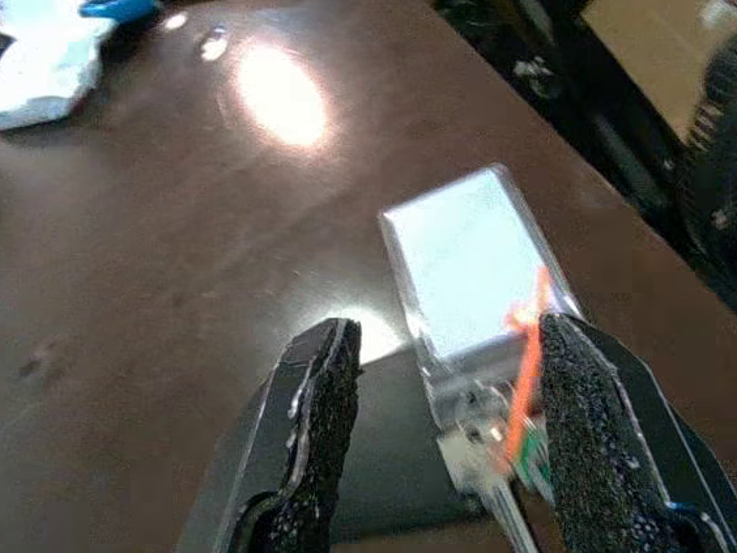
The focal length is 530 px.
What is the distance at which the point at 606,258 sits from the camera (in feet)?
0.628

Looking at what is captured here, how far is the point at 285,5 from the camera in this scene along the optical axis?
392mm

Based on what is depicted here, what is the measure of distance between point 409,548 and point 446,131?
0.598 feet

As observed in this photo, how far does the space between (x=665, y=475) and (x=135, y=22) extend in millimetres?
563

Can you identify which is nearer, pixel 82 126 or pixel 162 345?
pixel 162 345

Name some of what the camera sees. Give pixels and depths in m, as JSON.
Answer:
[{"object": "keys", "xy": [491, 460], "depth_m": 0.174}]

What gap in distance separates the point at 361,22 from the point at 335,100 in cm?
6.8

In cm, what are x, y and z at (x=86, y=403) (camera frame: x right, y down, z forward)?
(-14.6, 6.6, 27.9)

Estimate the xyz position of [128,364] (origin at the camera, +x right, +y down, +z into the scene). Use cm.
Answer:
(-12.4, 4.5, 27.9)

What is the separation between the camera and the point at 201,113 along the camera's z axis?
0.369 metres

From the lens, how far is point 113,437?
0.260m

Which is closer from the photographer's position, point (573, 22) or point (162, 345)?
point (162, 345)

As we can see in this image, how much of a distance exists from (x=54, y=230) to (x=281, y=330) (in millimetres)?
234

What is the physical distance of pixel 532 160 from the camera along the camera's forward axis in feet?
0.744

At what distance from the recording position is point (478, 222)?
22.2cm

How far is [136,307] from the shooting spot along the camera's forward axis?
298 mm

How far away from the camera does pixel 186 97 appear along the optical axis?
0.390 metres

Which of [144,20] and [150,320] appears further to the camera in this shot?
[144,20]
